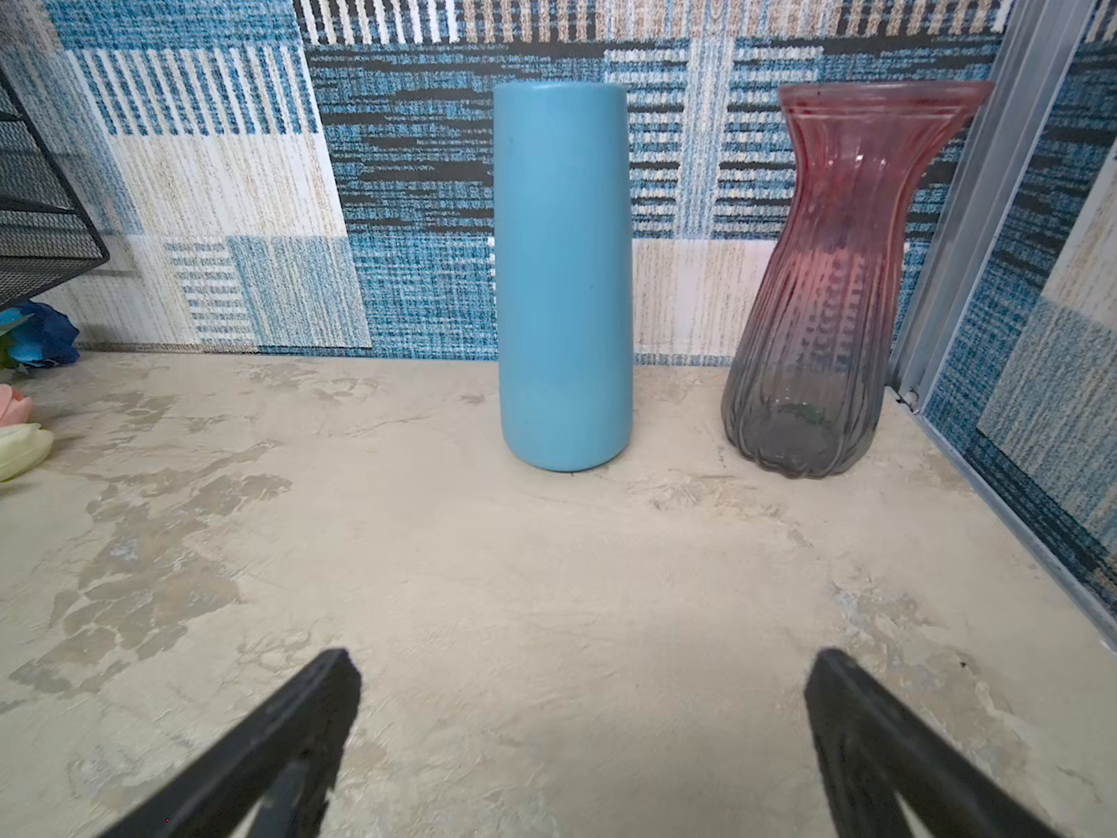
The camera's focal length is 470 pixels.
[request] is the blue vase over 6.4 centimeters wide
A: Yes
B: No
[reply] A: Yes
